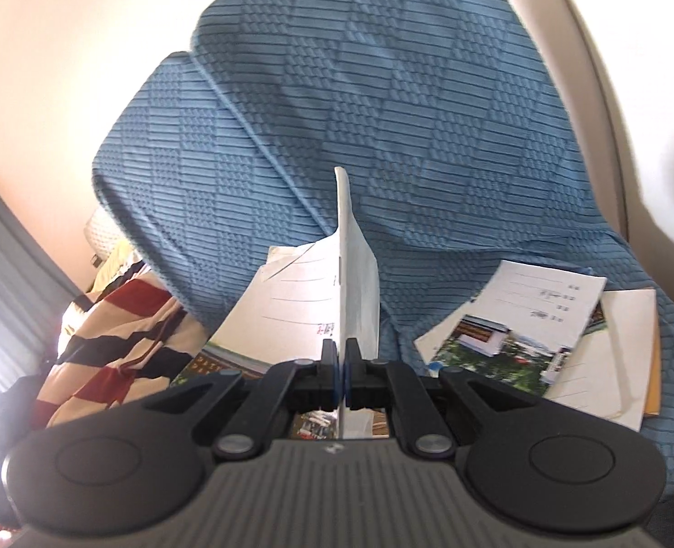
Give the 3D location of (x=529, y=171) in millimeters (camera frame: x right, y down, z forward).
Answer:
(242, -127, 357)

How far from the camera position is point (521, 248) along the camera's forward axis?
41.1cm

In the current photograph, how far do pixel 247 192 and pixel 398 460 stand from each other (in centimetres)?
42.8

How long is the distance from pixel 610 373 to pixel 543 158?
264 millimetres

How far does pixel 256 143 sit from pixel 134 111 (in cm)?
21.7

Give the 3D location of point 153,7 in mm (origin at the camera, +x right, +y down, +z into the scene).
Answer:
(-795, -1148, 940)

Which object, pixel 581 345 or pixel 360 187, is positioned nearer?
pixel 581 345

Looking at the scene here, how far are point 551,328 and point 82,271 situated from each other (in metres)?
3.016

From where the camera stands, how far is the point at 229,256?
0.510 metres

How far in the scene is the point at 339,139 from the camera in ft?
1.208

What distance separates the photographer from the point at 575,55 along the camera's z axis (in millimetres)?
281

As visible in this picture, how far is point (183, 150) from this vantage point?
0.414m

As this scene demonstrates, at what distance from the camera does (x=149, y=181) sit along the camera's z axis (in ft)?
1.500

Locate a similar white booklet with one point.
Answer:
(353, 275)

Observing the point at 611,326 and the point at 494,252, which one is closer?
the point at 611,326

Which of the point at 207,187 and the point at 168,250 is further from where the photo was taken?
the point at 168,250

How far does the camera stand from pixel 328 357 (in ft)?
0.359

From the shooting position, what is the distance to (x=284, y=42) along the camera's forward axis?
30.9 centimetres
